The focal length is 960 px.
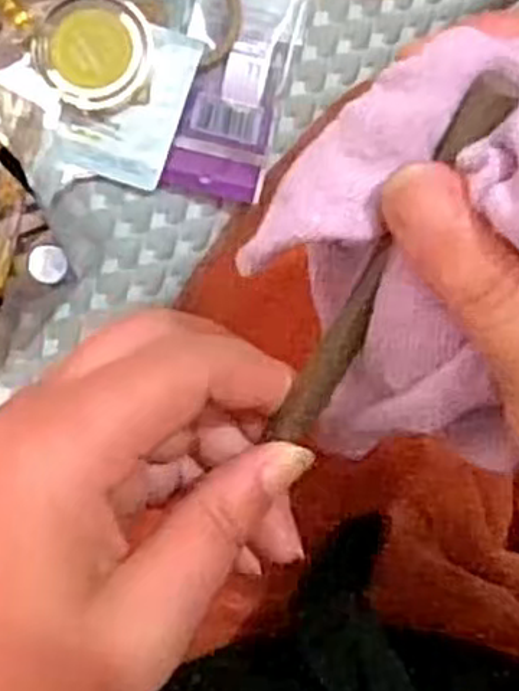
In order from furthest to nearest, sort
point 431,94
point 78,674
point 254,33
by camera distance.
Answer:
point 254,33 → point 78,674 → point 431,94

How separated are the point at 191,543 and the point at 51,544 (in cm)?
3.9

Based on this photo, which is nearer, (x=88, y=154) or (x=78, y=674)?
(x=78, y=674)

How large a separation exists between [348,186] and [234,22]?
233 millimetres

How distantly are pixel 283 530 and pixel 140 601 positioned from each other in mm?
48

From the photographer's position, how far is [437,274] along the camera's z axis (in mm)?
199

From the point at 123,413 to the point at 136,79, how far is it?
218 mm

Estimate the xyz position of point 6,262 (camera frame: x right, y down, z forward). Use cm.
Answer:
(-8.6, -2.8, 32.5)

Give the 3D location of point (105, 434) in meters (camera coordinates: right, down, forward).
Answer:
(-0.036, 0.020, 0.225)

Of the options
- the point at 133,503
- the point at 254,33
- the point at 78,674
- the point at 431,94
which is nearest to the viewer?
the point at 431,94

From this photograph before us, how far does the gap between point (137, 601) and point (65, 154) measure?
23.4 cm

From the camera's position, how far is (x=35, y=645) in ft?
0.72

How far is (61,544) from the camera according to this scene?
0.724 feet

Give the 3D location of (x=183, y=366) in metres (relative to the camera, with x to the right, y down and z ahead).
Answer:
(-0.019, 0.005, 0.236)

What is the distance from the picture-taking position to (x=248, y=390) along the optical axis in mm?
245

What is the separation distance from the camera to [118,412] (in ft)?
0.74

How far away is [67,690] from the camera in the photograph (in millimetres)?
227

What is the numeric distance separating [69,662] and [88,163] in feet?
0.79

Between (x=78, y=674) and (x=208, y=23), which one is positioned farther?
(x=208, y=23)

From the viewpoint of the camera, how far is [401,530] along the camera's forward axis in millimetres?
416

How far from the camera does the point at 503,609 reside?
16.22 inches

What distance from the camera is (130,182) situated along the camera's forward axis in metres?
0.41

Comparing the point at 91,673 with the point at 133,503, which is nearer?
the point at 91,673
